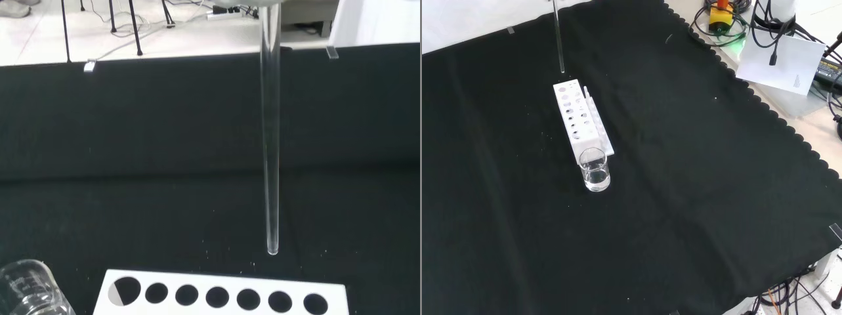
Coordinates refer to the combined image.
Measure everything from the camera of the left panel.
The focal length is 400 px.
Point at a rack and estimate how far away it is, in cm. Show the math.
Pixel: (224, 295)
Edges: (99, 292), (345, 292)
Apparent span = 345 - 99 = 246 px
Real span ≈ 23.0 cm
Distance = focal length * real span / apparent span = 400 * 23.0 / 246 = 37.4 cm
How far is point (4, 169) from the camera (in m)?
0.618
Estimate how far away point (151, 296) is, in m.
0.387
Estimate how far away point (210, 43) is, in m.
2.422
